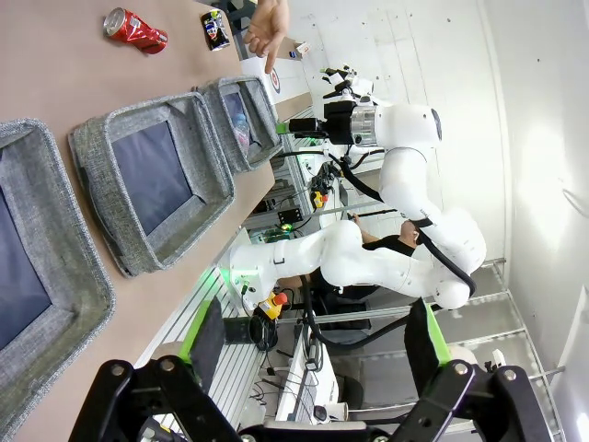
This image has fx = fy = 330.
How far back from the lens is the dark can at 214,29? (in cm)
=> Approx. 74.8 centimeters.
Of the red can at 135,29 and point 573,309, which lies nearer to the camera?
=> The red can at 135,29.
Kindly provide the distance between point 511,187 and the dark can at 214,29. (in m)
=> Approx. 3.227 meters.
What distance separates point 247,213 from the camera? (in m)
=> Approx. 0.867 meters.
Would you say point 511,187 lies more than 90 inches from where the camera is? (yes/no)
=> Yes.
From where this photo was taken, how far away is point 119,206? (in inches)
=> Approx. 14.6 inches.
